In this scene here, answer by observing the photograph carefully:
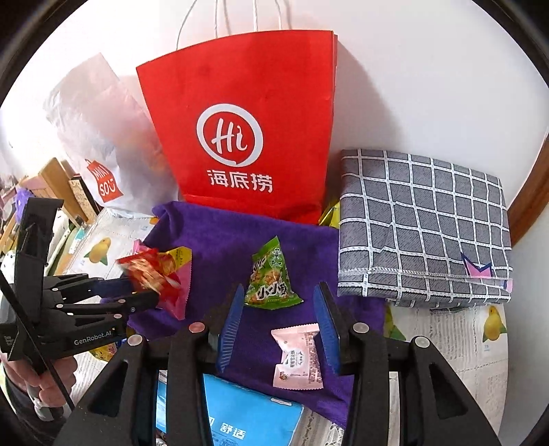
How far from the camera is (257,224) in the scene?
0.972 ft

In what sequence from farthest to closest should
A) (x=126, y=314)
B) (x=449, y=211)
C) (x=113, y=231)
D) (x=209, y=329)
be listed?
1. (x=113, y=231)
2. (x=449, y=211)
3. (x=126, y=314)
4. (x=209, y=329)

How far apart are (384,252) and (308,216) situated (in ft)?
0.379

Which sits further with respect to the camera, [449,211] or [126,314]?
[449,211]

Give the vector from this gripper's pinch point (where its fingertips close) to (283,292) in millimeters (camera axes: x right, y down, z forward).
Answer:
(4, 30, 102)

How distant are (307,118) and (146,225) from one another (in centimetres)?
33.6

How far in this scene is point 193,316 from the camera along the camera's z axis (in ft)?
0.772

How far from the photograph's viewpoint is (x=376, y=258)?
221 millimetres

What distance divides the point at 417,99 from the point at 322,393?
388 millimetres

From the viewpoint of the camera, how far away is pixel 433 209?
0.256m

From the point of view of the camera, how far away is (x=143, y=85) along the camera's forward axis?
16.9 cm

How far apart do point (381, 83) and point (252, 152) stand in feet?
0.676

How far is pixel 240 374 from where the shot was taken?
178mm

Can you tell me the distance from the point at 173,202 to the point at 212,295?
0.176 m

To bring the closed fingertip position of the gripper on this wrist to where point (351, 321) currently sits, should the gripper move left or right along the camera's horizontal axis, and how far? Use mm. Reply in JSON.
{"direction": "right", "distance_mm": 30}

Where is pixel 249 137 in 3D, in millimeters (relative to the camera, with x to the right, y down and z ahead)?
(-31, -105, 211)

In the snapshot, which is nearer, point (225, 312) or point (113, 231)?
point (225, 312)

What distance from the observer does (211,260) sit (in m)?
0.290

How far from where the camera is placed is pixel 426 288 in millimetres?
198

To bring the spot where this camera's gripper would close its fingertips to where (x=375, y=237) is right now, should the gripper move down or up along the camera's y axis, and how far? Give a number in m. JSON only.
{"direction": "up", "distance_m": 0.032}

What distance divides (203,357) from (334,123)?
0.324 m

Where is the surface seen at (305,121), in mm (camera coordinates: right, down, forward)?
(26, -110, 186)

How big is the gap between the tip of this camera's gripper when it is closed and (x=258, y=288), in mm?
99

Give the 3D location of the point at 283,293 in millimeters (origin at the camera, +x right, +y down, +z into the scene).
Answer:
(5, 68, 231)

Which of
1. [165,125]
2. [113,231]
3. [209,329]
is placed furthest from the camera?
[113,231]

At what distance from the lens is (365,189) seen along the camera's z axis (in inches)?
10.73
